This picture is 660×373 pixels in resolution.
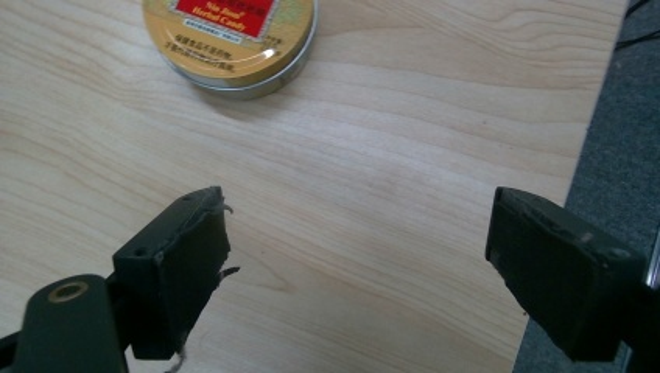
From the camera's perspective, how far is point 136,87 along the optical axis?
15.6 cm

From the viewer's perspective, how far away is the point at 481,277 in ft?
0.480

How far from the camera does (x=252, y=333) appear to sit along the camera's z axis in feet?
0.471

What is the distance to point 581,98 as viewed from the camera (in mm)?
156

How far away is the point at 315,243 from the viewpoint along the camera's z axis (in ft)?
0.485

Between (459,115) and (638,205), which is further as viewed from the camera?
(638,205)

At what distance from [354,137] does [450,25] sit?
7.2 centimetres

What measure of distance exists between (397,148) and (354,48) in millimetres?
51

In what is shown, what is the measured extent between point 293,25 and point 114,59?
9.0 centimetres

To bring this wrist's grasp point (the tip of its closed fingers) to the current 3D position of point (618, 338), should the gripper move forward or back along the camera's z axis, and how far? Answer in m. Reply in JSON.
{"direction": "back", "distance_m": 0.049}

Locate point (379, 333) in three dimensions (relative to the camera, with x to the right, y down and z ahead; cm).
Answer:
(2.1, 6.3, 14.4)

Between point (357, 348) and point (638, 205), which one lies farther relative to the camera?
point (638, 205)

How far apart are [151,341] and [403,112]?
0.129 metres

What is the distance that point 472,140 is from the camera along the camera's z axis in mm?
153

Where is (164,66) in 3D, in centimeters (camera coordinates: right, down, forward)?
(-7.7, -5.6, 15.7)

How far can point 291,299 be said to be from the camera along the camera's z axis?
14.5 centimetres

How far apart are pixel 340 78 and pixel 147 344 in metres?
0.128

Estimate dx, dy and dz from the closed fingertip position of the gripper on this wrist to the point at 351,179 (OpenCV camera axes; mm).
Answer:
(1, -10, 39)

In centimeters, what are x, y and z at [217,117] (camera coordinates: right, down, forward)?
(-5.1, -3.1, 15.4)

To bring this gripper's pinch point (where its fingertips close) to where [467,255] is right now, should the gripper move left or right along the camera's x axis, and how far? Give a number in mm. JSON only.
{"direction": "right", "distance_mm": 52}

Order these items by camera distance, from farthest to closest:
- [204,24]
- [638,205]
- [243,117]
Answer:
[638,205] > [243,117] > [204,24]

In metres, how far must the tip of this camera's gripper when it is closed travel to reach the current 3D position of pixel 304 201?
0.043

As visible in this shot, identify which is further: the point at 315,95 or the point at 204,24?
the point at 315,95

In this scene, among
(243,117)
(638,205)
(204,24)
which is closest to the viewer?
(204,24)

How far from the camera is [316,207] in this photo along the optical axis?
0.491ft

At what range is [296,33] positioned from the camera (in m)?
0.133

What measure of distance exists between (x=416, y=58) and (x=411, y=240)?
0.276ft
